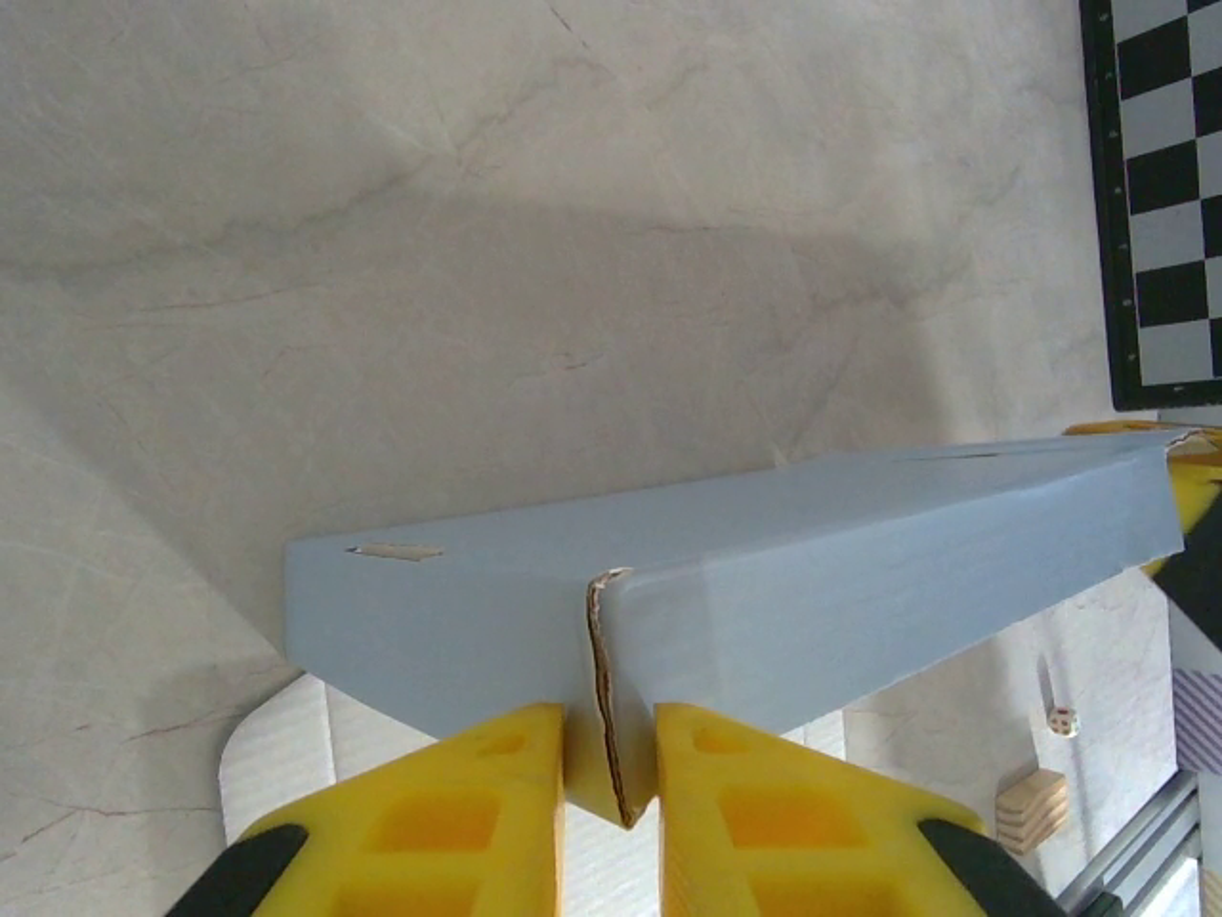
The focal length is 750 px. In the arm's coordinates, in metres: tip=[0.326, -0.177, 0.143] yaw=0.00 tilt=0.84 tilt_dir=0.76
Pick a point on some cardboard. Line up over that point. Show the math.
Cardboard: at (766, 597)
Going straight down, the gripper lands at: (606, 744)
Offset right in the image ≈ 0.022 m
Offset up in the image ≈ 0.017 m
Image right, in the arm's axes = (cos(yaw), sin(yaw)) = (cos(0.00), sin(0.00)) = (1.000, 0.000)
Image up, in the arm's axes = (-sin(yaw), cos(yaw)) = (0.000, 1.000)
Move = offset right * image right + offset up * image up = 0.022 * (1.000, 0.000) + 0.017 * (0.000, 1.000) = (0.022, 0.017) m
Target = tip + move = (0.326, -0.177) + (0.022, 0.017) = (0.348, -0.160) m
Distance to move = sqrt(0.022^2 + 0.017^2) = 0.028 m
Lined up to begin with (within 0.02 m)? 0.028 >= 0.02, so no
